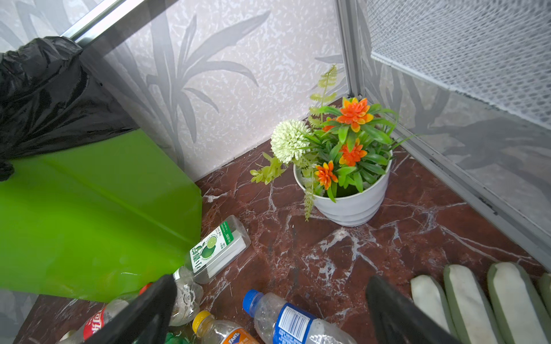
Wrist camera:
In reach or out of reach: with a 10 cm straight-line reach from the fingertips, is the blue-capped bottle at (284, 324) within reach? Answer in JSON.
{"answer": false}
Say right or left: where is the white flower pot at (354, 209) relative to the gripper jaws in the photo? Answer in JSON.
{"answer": "right"}
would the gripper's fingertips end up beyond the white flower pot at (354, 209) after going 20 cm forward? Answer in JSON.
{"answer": true}
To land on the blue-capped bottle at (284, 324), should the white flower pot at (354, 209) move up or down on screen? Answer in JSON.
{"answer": "down"}
